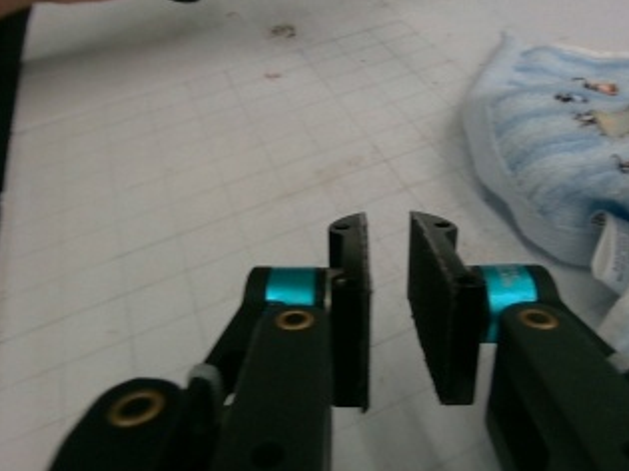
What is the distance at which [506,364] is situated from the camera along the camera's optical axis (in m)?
0.064

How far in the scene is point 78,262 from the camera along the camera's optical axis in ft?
0.599

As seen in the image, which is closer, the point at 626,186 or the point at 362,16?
the point at 626,186

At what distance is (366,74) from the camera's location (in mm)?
243

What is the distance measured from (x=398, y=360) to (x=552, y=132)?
0.132 meters

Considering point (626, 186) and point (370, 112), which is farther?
point (370, 112)

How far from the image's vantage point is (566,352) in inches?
2.32

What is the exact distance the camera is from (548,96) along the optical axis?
207 mm

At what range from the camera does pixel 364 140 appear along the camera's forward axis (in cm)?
20.6

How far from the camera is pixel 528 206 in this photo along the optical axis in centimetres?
16.5

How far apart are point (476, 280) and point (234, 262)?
0.368ft

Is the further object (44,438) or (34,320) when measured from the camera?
(34,320)

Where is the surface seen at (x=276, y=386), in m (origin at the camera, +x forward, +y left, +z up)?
(0.055, 0.005, -0.019)

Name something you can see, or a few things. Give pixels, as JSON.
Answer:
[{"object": "towel", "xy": [618, 146]}]

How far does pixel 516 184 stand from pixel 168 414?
163 millimetres

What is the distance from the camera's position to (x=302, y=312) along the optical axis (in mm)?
71

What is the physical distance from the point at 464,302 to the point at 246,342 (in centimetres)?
3.8

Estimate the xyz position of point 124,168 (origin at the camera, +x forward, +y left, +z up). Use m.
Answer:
(0.218, 0.092, 0.033)
